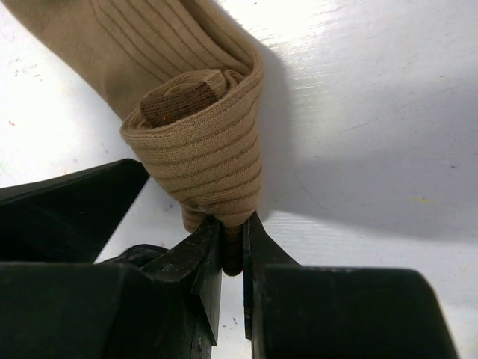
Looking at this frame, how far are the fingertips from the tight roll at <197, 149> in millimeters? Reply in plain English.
Approximately 52 mm.
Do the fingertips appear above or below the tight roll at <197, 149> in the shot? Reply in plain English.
The fingertips appear below the tight roll at <197, 149> in the shot.
